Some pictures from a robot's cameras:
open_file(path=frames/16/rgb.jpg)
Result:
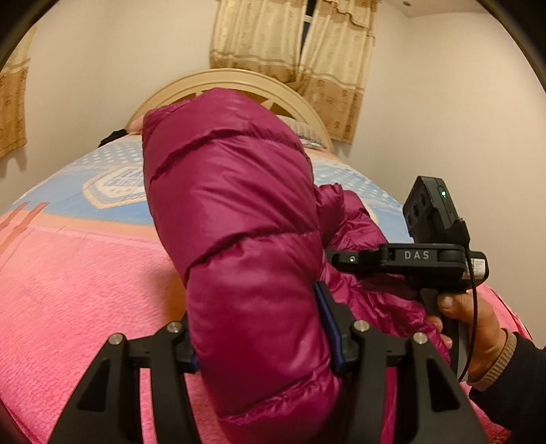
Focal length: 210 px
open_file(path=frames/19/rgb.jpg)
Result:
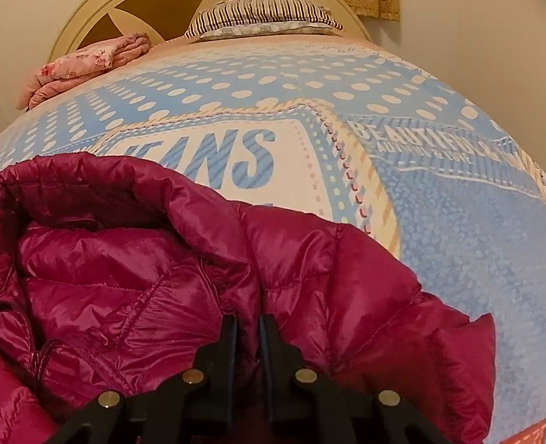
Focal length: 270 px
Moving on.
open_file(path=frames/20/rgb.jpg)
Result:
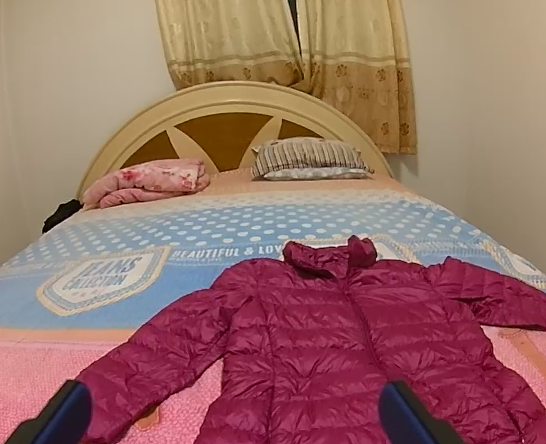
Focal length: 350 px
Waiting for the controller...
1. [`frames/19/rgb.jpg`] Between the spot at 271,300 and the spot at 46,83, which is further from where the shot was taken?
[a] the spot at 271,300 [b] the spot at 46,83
[b]
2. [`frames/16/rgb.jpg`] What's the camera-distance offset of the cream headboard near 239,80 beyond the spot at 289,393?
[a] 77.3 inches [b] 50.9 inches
[b]
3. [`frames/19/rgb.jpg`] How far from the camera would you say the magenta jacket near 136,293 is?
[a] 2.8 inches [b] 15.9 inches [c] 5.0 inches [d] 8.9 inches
[c]
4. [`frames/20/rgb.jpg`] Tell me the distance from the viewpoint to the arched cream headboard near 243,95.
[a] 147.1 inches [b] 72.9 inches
[b]
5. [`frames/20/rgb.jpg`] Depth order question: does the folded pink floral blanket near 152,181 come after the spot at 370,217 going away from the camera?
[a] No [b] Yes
[b]
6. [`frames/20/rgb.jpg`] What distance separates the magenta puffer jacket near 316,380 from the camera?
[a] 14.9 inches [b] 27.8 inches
[a]
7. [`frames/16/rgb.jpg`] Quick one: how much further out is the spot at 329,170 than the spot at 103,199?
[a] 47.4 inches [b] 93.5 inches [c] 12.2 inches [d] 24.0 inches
[d]
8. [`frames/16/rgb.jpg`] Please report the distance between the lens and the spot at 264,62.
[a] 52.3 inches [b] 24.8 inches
[a]
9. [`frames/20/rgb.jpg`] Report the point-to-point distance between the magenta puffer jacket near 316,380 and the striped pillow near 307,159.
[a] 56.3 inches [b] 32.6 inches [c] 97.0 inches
[a]
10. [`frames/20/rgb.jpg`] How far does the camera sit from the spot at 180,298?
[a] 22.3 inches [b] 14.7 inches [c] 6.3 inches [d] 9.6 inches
[a]
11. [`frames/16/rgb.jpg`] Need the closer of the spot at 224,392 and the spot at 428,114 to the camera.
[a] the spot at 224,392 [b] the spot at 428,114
[a]
